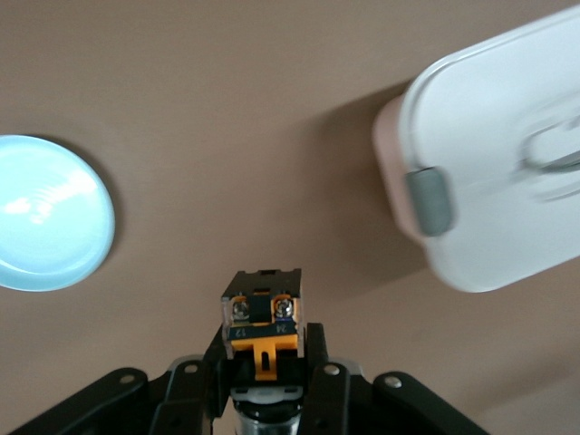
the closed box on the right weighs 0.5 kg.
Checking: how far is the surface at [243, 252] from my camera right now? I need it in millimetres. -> 470
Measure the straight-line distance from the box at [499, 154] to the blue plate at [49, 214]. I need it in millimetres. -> 501
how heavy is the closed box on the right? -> 0.5 kg
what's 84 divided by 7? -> it's 12
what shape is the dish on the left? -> round
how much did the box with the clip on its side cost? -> i can't tell its price from the photo.
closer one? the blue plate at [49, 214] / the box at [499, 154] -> box
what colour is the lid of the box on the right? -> the lid is white.
